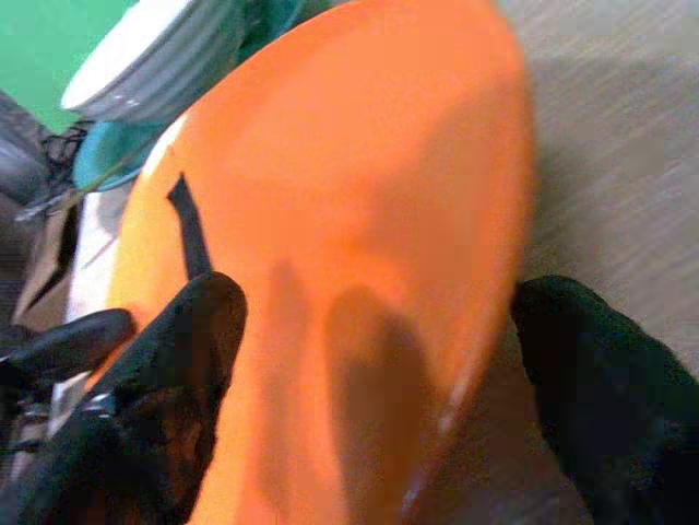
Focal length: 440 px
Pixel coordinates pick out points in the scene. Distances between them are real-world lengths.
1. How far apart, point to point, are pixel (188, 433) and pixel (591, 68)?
16.4 cm
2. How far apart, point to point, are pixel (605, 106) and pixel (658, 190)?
3.8 cm
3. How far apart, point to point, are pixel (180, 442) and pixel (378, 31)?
11.8 cm
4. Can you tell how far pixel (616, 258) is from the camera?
11.2 cm
